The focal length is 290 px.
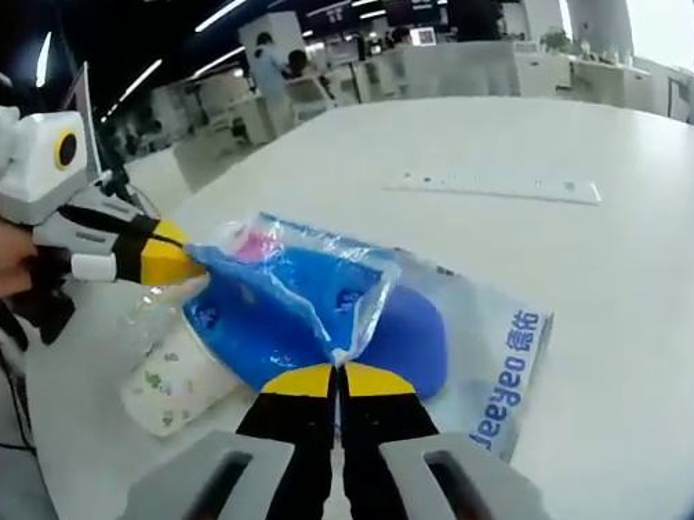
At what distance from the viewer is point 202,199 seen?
0.559m

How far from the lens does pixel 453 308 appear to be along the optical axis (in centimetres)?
17.4

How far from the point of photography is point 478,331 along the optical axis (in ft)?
0.520

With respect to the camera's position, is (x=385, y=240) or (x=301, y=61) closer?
(x=385, y=240)

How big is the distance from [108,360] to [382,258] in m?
0.326

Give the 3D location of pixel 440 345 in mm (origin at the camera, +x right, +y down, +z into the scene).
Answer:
(56, 52, 163)

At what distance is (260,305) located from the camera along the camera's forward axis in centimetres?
15.8

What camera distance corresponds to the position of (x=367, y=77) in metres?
3.276

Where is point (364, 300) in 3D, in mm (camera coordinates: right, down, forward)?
(9, 20, 142)

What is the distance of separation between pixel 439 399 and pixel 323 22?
146.20 inches

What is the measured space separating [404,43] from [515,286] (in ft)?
10.016

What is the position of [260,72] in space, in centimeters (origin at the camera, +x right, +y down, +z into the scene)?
(-105.2, -229.2, 293.6)

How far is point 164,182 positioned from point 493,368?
2.087 m

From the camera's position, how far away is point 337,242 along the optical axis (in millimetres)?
179

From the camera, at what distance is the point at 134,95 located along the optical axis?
3457 millimetres

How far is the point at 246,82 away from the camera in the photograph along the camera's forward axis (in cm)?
410.9

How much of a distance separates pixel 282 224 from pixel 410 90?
1.019 metres

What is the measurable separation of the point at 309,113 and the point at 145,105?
11.777ft

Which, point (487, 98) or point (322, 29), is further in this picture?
point (322, 29)

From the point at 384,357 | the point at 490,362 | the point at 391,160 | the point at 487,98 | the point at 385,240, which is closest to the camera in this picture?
the point at 490,362

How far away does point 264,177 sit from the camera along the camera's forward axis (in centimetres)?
55.5

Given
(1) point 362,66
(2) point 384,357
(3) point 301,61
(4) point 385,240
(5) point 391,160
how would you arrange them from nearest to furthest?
(2) point 384,357 < (4) point 385,240 < (5) point 391,160 < (3) point 301,61 < (1) point 362,66

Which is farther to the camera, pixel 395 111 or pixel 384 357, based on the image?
pixel 395 111
